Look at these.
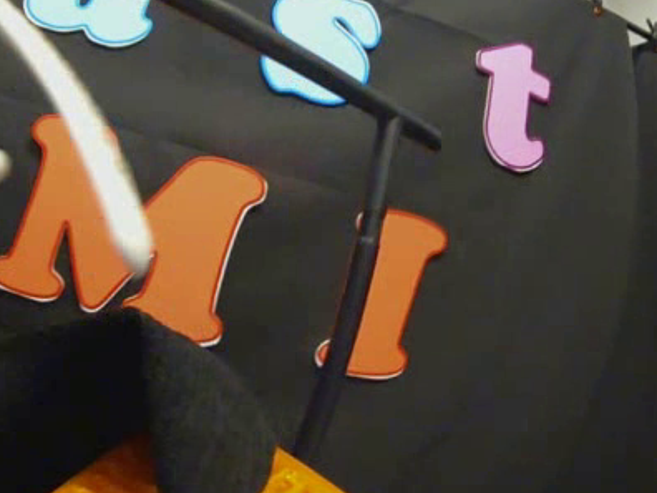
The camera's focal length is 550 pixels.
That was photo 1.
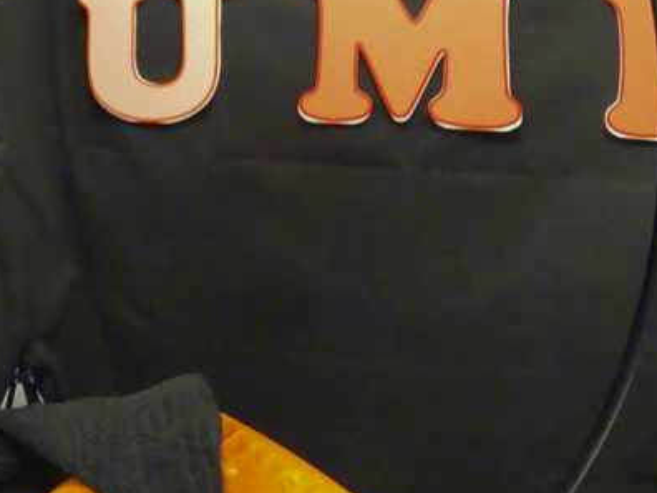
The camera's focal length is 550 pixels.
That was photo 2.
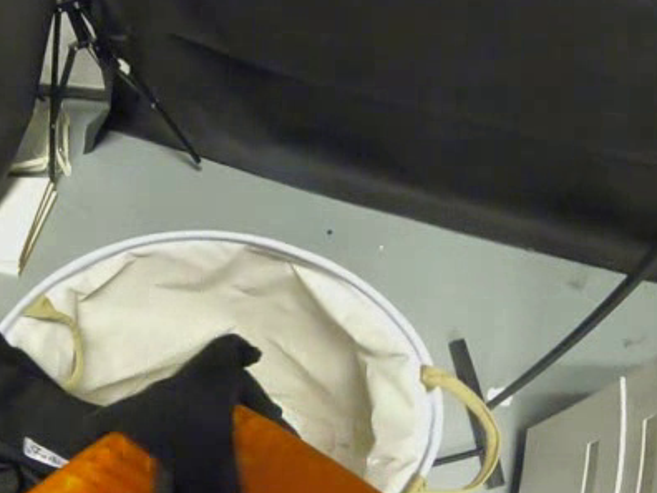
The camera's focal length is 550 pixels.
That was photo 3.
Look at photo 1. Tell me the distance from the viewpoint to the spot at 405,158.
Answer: 79.4 cm
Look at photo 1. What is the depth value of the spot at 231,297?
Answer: 69.1 cm
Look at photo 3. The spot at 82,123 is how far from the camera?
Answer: 85.8 cm
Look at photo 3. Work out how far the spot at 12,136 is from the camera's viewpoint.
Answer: 83.5 cm
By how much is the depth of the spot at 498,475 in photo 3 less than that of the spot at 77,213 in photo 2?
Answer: 20.5 cm
